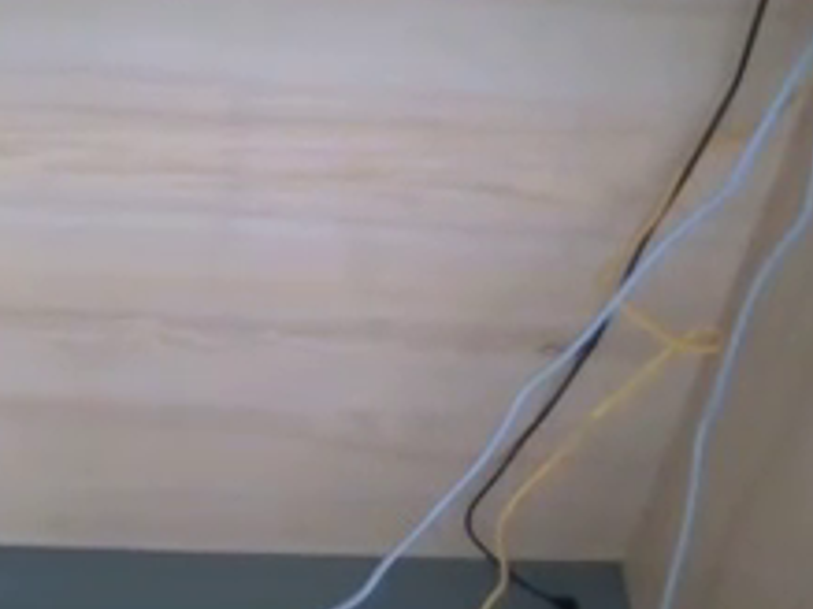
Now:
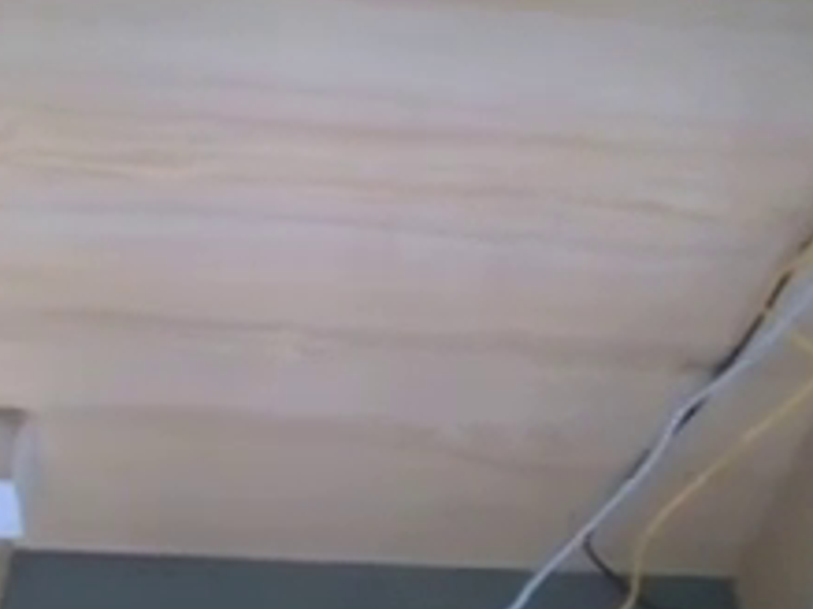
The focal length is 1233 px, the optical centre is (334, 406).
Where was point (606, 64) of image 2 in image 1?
[432, 46]
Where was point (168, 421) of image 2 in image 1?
[40, 411]
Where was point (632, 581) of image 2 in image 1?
[502, 565]
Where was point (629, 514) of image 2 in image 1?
[494, 497]
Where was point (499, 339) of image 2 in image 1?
[359, 324]
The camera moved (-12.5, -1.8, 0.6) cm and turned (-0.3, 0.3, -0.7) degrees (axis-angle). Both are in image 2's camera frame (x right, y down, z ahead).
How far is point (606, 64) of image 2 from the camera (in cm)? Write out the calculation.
In image 1: (432, 46)
Lens distortion: small
Corrected for the turn = (432, 46) rotated by (0.3, -0.3, 0.7) degrees = (430, 40)
Parallax in x = 430 - 606 = -176 px
Pixels from centre = 430 - 334 = 96 px
Depth = (focal length * move right - pixels from centre * move ahead) / parallax = (1233 * (-12.5) - 96 * 0.6) / (-176) = (-15412.5 - 57.6) / (-176) = -15470.1 / (-176) = 87.9 cm
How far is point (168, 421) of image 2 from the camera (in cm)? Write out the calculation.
In image 1: (40, 411)
Lens distortion: small
Corrected for the turn = (40, 411) rotated by (0.3, -0.3, 0.7) degrees = (33, 401)
Parallax in x = 33 - 168 = -135 px
Pixels from centre = 33 - 334 = -301 px
Depth = (focal length * move right - pixels from centre * move ahead) / parallax = (1233 * (-12.5) - (-301) * 0.6) / (-135) = (-15412.5 - (-180.6)) / (-135) = -15231.9 / (-135) = 112.8 cm
